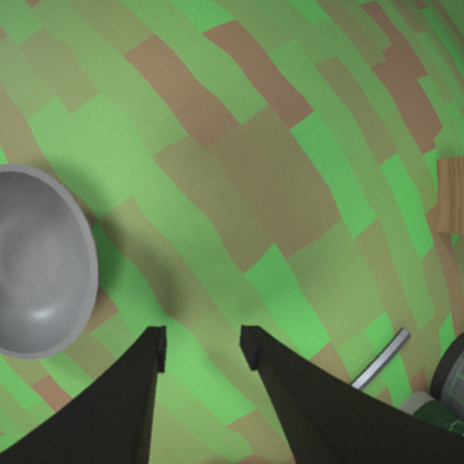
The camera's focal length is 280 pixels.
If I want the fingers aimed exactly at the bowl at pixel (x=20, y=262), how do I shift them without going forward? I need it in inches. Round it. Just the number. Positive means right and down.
(-3, -1)
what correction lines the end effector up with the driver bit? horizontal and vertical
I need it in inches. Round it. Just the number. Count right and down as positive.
(+4, +1)
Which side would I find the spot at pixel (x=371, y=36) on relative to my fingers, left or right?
right
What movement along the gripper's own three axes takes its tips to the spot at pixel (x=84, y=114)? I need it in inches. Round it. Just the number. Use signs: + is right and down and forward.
(-2, -4, +1)
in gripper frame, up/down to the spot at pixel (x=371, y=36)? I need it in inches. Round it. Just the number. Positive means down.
-7
